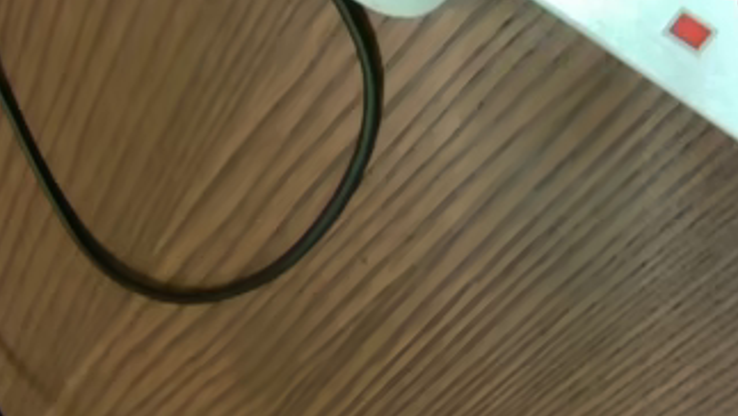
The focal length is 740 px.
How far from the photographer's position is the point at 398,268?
0.763 feet

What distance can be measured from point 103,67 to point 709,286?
0.675ft

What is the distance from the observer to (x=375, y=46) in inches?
8.36

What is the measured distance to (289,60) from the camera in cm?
22.6

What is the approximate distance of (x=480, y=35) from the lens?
7.81 inches

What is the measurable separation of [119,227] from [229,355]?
2.53 inches

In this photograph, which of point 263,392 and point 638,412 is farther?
point 263,392

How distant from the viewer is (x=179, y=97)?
248 mm

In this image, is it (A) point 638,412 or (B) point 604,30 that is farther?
(A) point 638,412

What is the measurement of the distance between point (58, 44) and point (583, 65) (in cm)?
18.6

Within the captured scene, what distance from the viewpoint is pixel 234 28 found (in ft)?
0.756

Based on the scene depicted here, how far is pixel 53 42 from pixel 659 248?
216 mm

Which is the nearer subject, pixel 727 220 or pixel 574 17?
pixel 574 17

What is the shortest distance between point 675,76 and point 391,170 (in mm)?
89

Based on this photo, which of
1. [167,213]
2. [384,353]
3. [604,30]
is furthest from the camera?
[167,213]

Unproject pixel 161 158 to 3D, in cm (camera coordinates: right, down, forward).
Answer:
(-7.4, -1.7, 26.0)

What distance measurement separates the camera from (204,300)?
269mm

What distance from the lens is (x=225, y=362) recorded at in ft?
0.911

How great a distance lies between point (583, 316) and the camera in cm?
21.1

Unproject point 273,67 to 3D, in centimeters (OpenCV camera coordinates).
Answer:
(-3.0, -4.4, 22.9)

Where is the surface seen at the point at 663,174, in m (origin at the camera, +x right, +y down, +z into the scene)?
(0.074, -0.008, 0.190)

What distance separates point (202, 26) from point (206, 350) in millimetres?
121

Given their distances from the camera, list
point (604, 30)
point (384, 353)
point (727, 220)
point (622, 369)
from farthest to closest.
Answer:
point (384, 353), point (622, 369), point (727, 220), point (604, 30)
